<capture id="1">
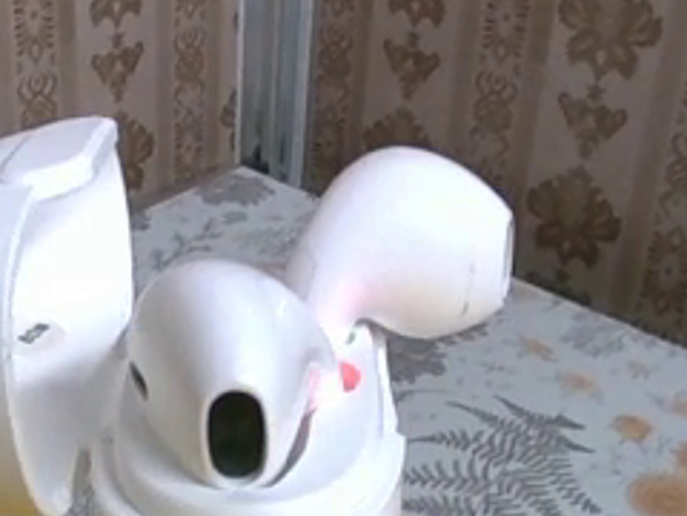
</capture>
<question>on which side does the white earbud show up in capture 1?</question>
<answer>left</answer>
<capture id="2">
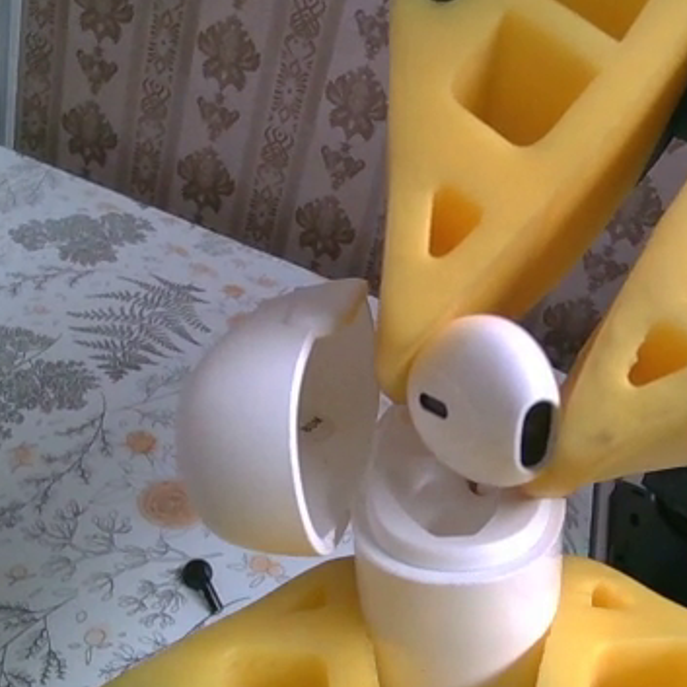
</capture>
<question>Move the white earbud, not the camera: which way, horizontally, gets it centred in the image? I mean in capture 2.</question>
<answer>left</answer>
